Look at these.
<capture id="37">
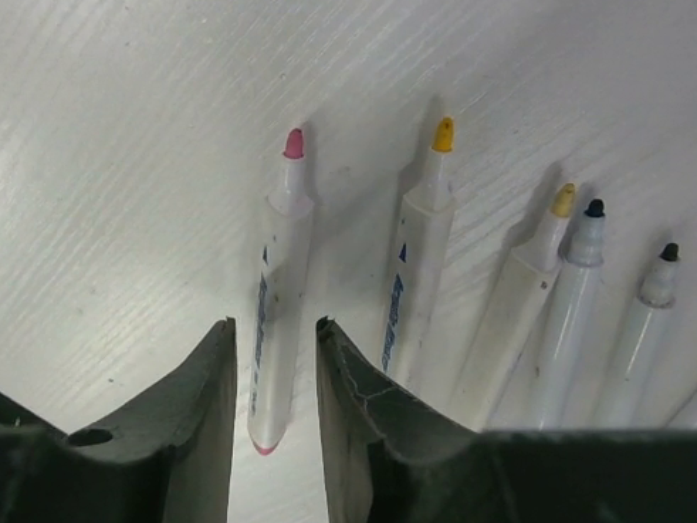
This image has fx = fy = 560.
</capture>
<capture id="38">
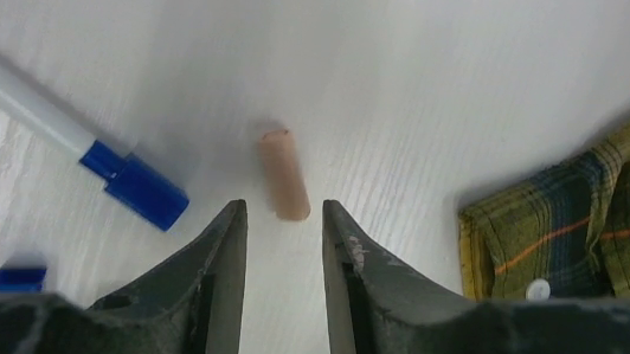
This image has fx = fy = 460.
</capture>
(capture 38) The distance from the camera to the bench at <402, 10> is 17 cm.
